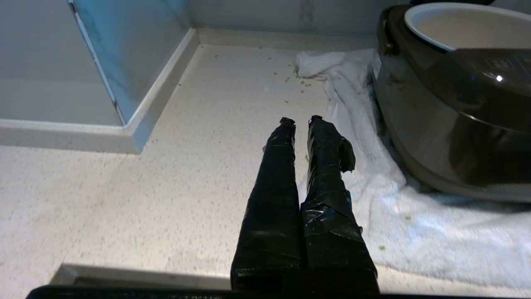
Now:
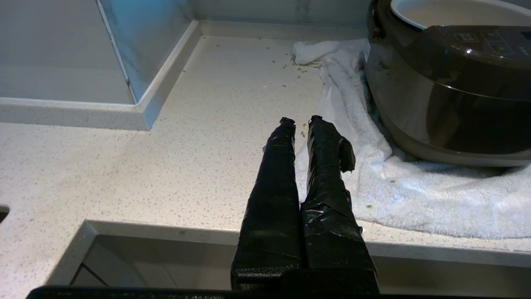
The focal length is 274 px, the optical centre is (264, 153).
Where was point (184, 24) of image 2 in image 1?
[180, 34]
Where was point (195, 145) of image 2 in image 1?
[189, 171]
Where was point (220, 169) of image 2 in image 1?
[215, 201]
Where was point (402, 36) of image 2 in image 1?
[419, 56]
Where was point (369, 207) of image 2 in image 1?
[382, 248]
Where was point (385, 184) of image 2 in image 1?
[400, 221]
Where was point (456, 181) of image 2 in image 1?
[478, 217]
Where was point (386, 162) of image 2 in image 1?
[399, 194]
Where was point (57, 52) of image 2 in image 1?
[35, 72]
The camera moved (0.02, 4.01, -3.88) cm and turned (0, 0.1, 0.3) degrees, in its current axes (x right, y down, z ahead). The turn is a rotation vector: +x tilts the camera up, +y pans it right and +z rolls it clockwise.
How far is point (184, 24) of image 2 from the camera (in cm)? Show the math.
Same point in image 1: (180, 34)
Lens distortion: small
Without the rotation = (180, 34) rotated by (0, -0.1, -0.3) degrees = (179, 34)
Parallax in y = 34 − 24 = 10 px
Pixels from centre = 34 − 153 = -119 px
Depth = (focal length × move down − pixels from centre × move ahead) ÷ parallax = (274 × 4.01 − (-119) × (-3.88)) ÷ 10 = (1098.74 − 461.72) ÷ 10 = 637.02 ÷ 10 = 63.7 cm
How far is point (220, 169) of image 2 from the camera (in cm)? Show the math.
Same point in image 1: (215, 201)
Lens distortion: small
Without the rotation = (215, 201) rotated by (0, -0.1, -0.3) degrees = (215, 201)
Parallax in y = 201 − 169 = 32 px
Pixels from centre = 201 − 153 = 48 px
Depth = (focal length × move down − pixels from centre × move ahead) ÷ parallax = (274 × 4.01 − 48 × (-3.88)) ÷ 32 = (1098.74 − (-186.24)) ÷ 32 = 1284.98 ÷ 32 = 40.2 cm
